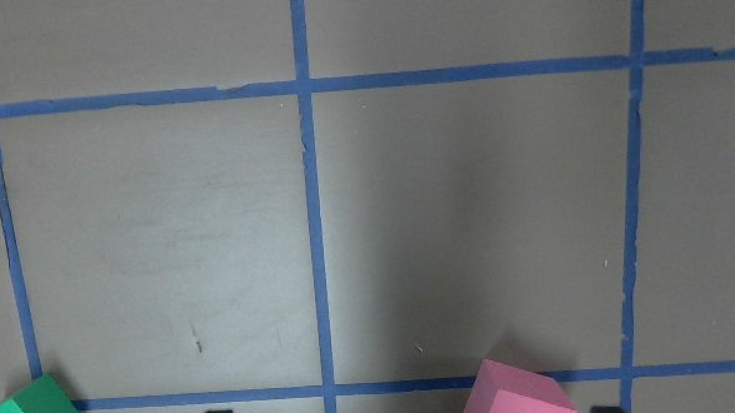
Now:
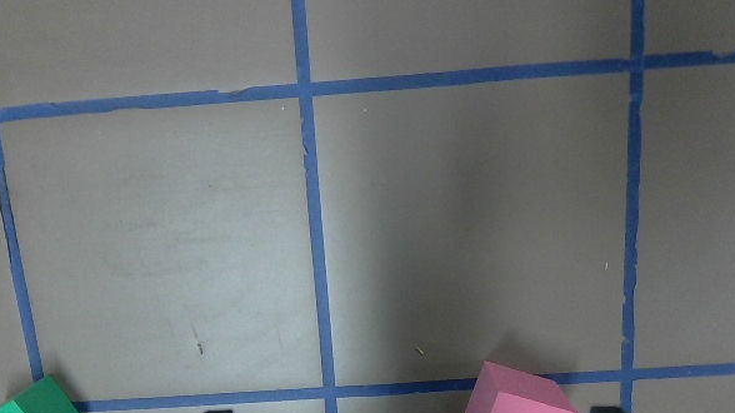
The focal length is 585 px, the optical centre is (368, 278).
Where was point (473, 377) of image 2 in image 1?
[472, 375]
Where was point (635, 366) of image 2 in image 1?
[635, 363]
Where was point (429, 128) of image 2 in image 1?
[428, 125]
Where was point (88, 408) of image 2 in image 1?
[86, 407]
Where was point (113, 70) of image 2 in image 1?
[111, 67]
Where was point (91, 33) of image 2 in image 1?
[89, 30]
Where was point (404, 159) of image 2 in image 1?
[403, 156]
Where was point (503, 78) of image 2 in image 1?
[502, 75]
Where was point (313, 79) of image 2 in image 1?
[311, 76]
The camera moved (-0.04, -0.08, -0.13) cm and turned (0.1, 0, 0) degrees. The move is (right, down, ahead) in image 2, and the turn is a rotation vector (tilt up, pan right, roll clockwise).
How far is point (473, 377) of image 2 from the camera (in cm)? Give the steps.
In image 1: (472, 375)
Lens distortion: small
With the camera's turn undone = (472, 375) rotated by (-0.1, 0, 0) degrees = (472, 376)
Parallax in x = 472 - 473 = -1 px, too small to triangulate
Estimated depth ≈ 46.7 cm
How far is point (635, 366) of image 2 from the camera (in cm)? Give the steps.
In image 1: (635, 363)
Lens distortion: small
With the camera's turn undone = (635, 363) rotated by (-0.1, 0, 0) degrees = (635, 364)
Parallax in y = 364 - 366 = -2 px, too small to triangulate
Estimated depth ≈ 46.2 cm
